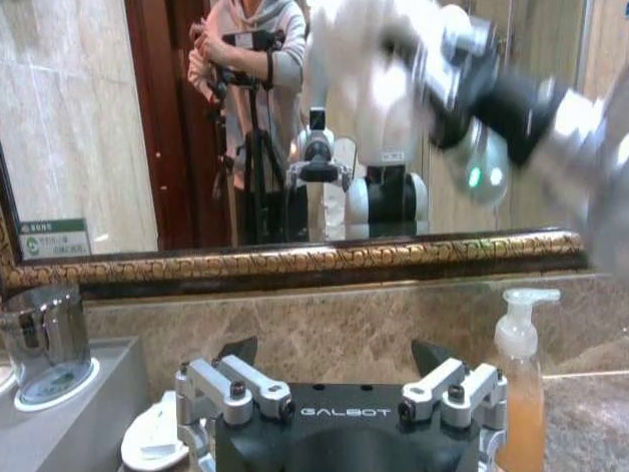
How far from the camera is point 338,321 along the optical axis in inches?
16.48

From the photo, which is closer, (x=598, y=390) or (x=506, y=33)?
(x=598, y=390)

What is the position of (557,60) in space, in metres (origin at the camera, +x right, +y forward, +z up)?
(1.437, 1.890, 0.778)

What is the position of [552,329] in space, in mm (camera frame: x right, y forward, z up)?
(313, 419, -92)

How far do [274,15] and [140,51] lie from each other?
1.940 ft

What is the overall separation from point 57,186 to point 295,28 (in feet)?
2.958

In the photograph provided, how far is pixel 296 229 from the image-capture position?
54.53 inches

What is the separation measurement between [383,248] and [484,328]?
0.531 ft

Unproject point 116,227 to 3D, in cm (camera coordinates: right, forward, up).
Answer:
(-47.3, 77.6, 1.5)

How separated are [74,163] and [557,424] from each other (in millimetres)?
864

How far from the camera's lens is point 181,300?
1.361ft

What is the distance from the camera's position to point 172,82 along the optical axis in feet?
4.744

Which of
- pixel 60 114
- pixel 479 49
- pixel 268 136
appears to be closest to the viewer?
pixel 479 49

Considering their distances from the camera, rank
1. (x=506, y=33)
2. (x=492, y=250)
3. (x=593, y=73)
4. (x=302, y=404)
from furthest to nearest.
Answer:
(x=506, y=33)
(x=593, y=73)
(x=492, y=250)
(x=302, y=404)

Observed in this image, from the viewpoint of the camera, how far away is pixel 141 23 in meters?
1.396

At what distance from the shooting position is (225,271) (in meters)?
0.403

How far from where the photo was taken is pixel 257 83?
1.204 metres

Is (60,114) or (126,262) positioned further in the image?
(60,114)

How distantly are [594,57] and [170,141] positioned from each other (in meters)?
2.157

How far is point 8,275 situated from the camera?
1.318 feet

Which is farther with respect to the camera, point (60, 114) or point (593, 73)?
point (593, 73)

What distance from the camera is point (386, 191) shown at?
0.893 meters

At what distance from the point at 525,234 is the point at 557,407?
0.539 ft
